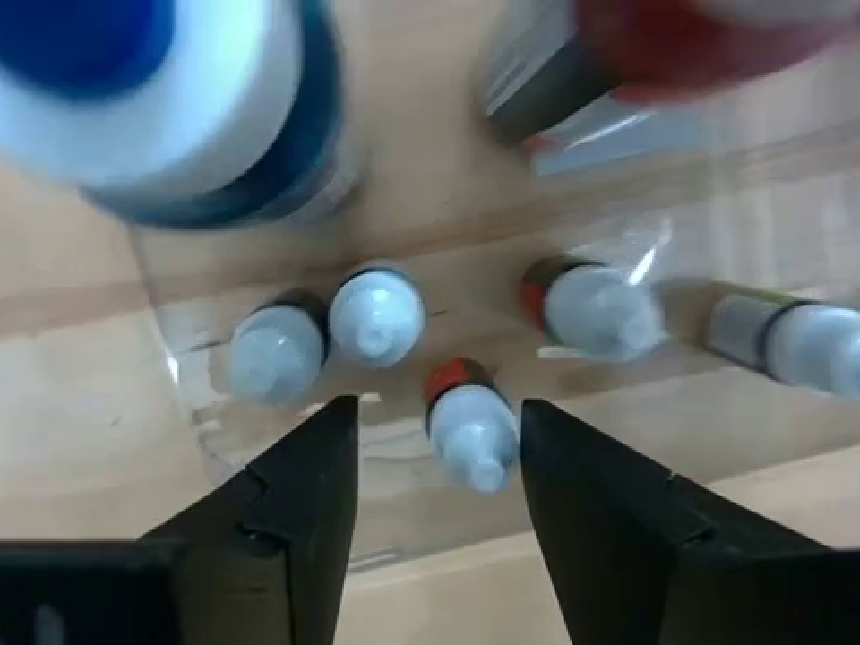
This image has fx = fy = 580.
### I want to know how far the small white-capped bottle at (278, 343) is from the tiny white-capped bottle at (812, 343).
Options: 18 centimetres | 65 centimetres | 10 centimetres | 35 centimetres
10 centimetres

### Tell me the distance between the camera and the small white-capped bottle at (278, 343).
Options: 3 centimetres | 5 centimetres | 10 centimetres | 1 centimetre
10 centimetres

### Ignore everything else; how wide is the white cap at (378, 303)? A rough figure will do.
2 centimetres

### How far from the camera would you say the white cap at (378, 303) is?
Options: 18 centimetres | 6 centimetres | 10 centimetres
10 centimetres

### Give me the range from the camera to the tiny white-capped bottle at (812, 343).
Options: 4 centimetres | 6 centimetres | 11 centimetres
11 centimetres

